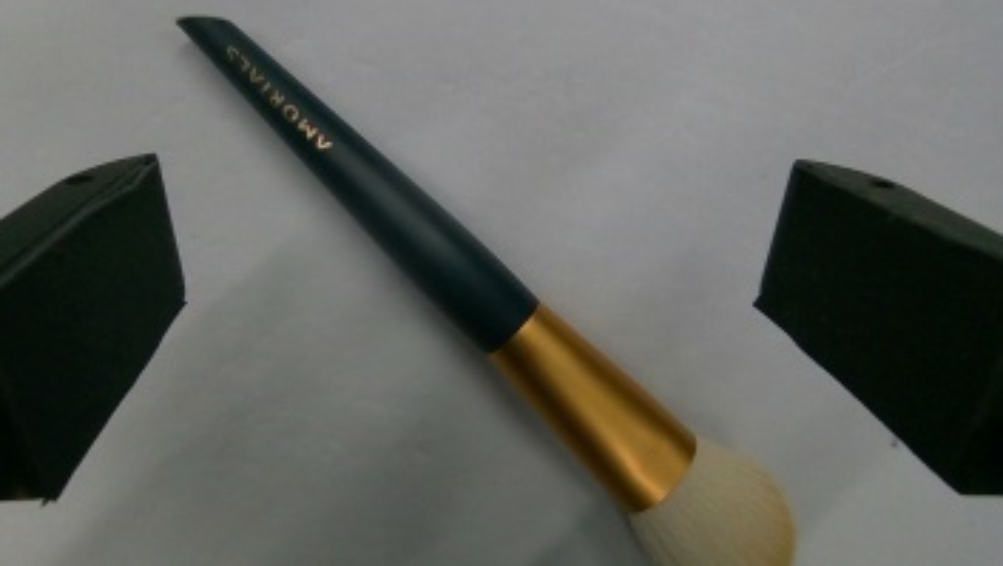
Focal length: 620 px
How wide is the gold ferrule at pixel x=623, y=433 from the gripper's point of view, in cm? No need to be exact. In reality, the gold ferrule at pixel x=623, y=433 is 2 centimeters wide.
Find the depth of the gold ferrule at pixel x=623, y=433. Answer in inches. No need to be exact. The distance between the lens and the gold ferrule at pixel x=623, y=433 is 5 inches.
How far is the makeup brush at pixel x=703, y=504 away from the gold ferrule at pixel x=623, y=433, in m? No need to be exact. A string stretched from the makeup brush at pixel x=703, y=504 to the gold ferrule at pixel x=623, y=433 would measure 0.02 meters.
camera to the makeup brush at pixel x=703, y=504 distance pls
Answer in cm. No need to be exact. Measured from the camera, the makeup brush at pixel x=703, y=504 is 13 centimeters away.
